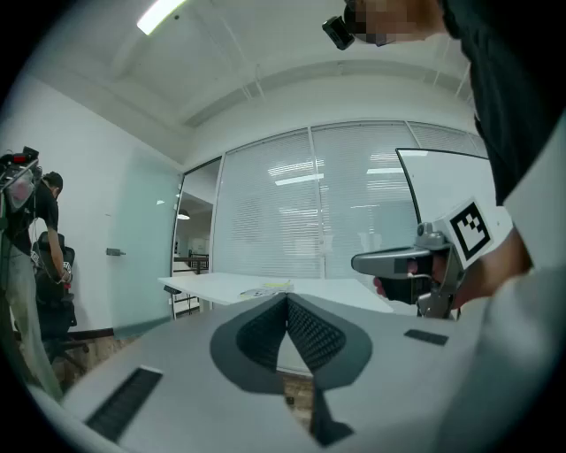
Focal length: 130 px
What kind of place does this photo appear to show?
It appears to be an indoor office or workroom with white walls.
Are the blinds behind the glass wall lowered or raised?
The blinds are lowered.
How far is point (259,122) from where the picture was taken?
around 1.44 metres
What's the length of the vector from point (161,227) to point (259,122)?
around 1.92 metres
What's the length of the vector from point (219,206) to the point at (265,290)?
around 1.13 metres
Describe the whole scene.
A gripper with dark, textured fingers points towards a white table in a bright room. Someone in dark clothing is close by on the right, near a device bearing a black and white square marker, and another figure stands on the left wearing gear on their back. Behind them are a frosted glass door and a glass wall with blinds.
